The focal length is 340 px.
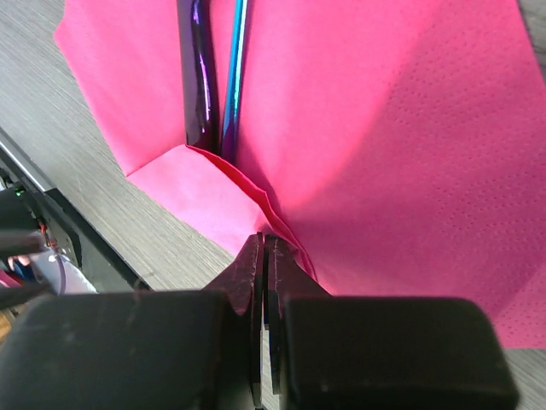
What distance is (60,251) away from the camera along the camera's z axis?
1.399 ft

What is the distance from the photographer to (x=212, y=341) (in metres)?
0.034

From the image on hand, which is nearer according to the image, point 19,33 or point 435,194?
point 435,194

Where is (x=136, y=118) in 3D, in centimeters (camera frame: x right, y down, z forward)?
(-7.5, -4.7, 18.0)

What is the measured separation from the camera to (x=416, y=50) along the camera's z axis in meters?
0.082

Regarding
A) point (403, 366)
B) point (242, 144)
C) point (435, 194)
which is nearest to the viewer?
point (403, 366)

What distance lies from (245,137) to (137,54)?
0.234 ft

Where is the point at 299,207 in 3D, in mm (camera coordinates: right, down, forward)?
(10, 1, 131)

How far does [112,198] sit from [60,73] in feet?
0.306

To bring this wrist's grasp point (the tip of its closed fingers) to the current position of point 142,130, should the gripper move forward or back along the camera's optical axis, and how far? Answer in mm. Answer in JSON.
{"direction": "forward", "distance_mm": 31}

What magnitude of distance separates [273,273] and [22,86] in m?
0.304

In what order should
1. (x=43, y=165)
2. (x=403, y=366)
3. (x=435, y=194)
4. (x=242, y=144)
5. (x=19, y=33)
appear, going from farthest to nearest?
(x=43, y=165), (x=19, y=33), (x=242, y=144), (x=435, y=194), (x=403, y=366)

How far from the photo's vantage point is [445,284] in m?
0.105

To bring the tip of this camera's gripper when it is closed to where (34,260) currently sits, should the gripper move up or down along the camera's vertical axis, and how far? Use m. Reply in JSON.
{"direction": "down", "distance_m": 0.098}

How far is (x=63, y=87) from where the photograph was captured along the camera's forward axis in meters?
0.227

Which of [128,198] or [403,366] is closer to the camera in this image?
[403,366]

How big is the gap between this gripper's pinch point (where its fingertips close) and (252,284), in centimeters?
6.1

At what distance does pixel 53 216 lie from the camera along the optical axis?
0.380 m

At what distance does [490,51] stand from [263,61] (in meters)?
0.066

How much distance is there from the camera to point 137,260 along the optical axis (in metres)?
0.288

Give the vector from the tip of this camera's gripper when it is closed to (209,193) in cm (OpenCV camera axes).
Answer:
(-2.7, -2.3, 0.2)

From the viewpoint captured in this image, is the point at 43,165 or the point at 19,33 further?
the point at 43,165

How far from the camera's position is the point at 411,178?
9.7cm

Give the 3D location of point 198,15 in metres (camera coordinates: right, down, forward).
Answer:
(-0.027, -0.067, 0.117)

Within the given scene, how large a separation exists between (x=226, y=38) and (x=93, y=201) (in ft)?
0.771

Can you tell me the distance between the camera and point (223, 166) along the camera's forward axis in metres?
0.137

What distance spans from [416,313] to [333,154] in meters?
0.082
